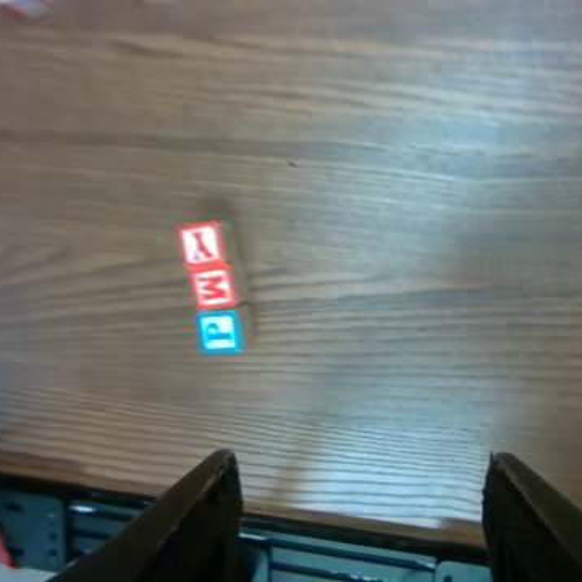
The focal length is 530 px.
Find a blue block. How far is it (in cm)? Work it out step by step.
Position in the image: (219, 322)
Opposite edges: (200, 334), (242, 330)
Size in the image = sqrt((242 - 200)**2 + (334 - 330)**2) = 42 px
Real size ~ 3.2 cm
Distance from the camera = focal length * real size / size in the image = 530 * 3.2 / 42 = 40.4 cm
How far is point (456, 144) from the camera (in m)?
0.360
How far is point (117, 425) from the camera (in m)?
0.439
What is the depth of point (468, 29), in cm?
34.7
